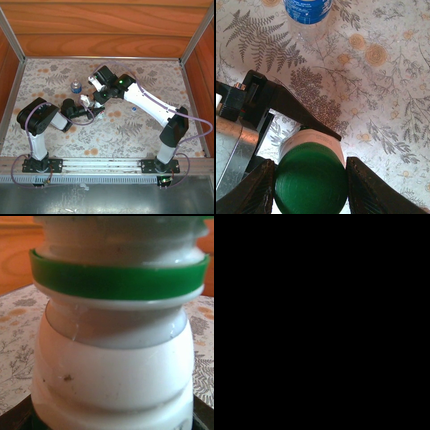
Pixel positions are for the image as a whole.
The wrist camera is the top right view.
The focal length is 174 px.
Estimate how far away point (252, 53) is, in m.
0.30
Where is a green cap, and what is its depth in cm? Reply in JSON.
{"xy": [309, 196], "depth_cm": 8.6}
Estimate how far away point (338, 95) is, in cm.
29.6
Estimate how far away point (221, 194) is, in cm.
7.9
